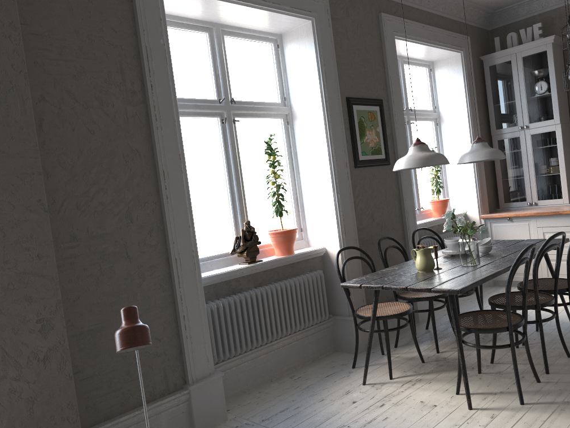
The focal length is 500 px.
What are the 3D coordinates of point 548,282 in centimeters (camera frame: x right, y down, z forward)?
(207, 54, 385)

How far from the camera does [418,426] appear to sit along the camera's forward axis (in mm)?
2785

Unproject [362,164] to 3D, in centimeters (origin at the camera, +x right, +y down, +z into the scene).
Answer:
(68, -43, 438)

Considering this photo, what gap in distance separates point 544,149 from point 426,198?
674 centimetres

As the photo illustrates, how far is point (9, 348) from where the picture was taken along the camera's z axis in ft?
7.58

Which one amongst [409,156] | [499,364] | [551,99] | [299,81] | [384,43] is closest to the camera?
[409,156]

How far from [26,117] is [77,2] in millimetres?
816

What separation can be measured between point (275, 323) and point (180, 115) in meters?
1.69

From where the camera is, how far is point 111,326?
2826 millimetres

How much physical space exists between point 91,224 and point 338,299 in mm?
2188

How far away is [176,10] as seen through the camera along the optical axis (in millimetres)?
3545

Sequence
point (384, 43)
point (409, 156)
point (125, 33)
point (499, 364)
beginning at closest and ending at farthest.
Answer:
point (125, 33)
point (409, 156)
point (499, 364)
point (384, 43)

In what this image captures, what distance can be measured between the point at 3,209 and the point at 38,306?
0.48m

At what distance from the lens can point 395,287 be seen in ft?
10.3

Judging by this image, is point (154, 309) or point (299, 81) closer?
point (154, 309)

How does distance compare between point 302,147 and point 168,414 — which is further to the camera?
point 302,147

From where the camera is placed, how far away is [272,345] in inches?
150

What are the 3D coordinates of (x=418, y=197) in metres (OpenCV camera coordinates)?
(1.52, -0.19, 5.64)

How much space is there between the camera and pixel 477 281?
9.73 ft

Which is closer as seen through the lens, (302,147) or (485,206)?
(302,147)

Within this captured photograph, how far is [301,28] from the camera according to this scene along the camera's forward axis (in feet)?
13.6

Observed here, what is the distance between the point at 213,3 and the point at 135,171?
1365mm

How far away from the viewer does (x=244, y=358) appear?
363 cm
